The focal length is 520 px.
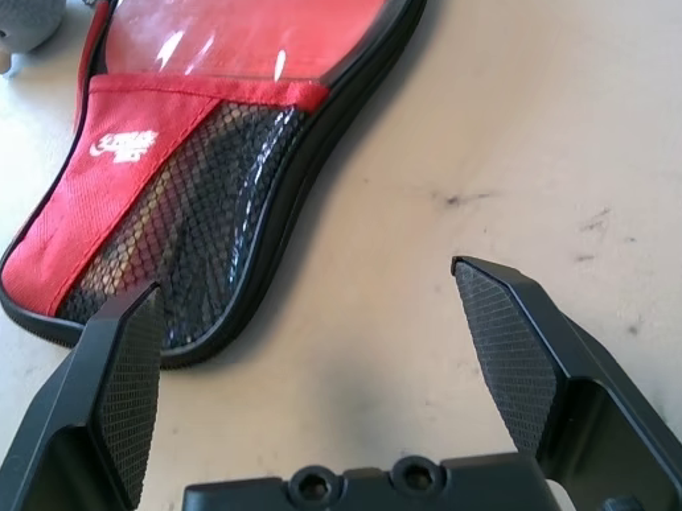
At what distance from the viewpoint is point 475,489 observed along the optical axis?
0.06 metres

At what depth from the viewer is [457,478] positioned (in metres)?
0.06

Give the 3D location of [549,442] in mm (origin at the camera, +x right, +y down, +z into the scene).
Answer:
(36, 32, 92)

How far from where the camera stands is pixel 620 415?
0.08 m

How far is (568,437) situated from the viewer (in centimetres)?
9.0

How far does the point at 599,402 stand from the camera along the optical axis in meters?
0.08

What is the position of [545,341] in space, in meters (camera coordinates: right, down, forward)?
(0.035, 0.015, 0.092)

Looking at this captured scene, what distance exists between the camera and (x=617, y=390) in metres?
0.08

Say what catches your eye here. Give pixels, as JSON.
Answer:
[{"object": "case", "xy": [229, 87]}]

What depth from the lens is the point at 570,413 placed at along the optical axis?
3.45 inches

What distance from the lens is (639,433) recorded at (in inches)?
2.94
